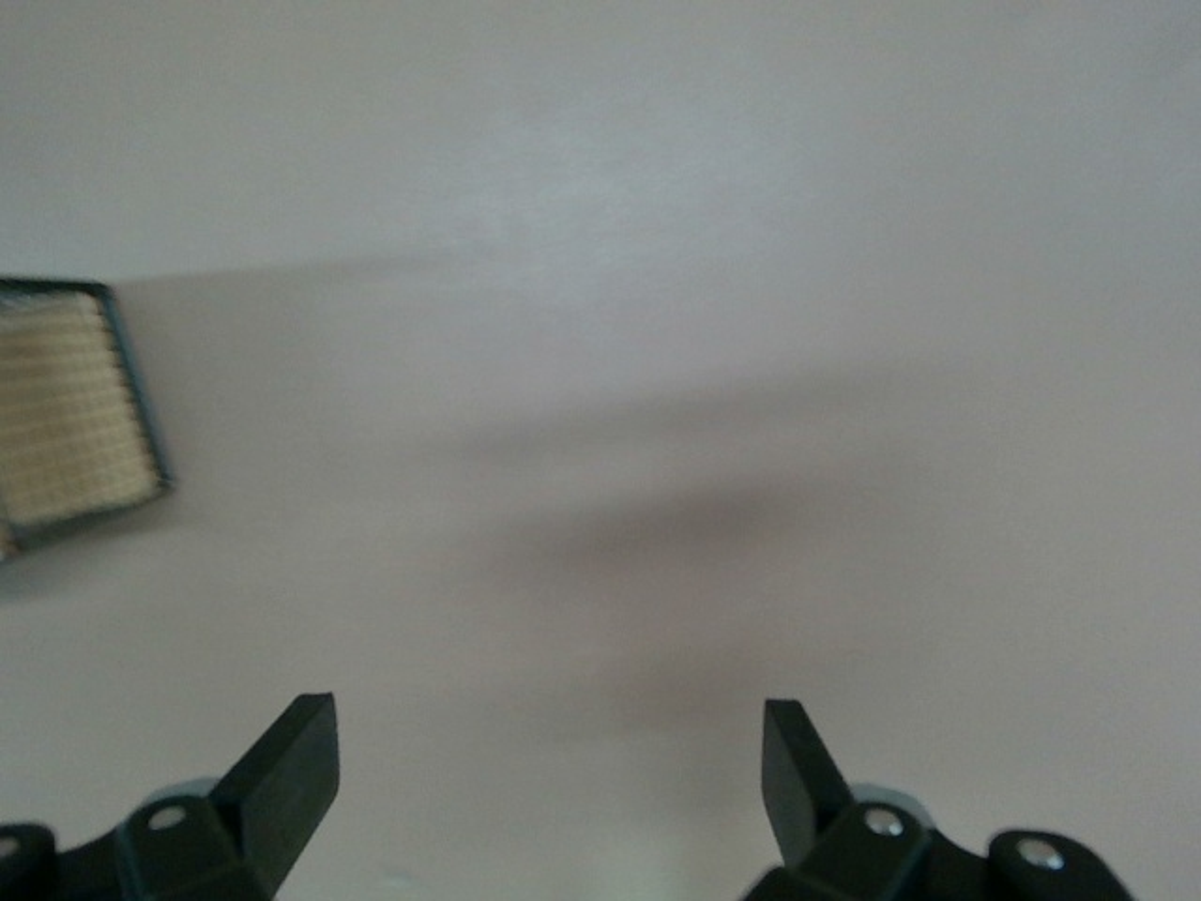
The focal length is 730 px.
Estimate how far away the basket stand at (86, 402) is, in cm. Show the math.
Physical size: about 16.7 cm
Endpoints: (86, 282), (86, 517)
Size in the image = 517 - 282 = 235 px
Distance = focal length * physical size / size in the image = 730 * 16.7 / 235 = 51.9 cm
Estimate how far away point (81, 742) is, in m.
0.61
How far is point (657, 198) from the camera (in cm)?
50.2
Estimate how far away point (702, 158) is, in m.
0.50
